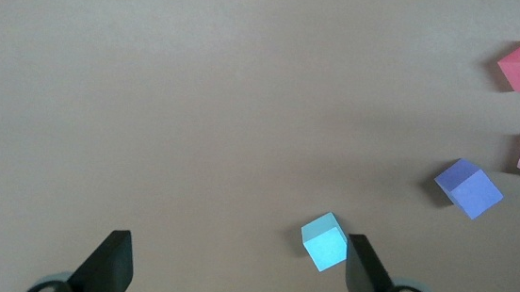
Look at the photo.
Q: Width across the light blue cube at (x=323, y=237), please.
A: 66 mm
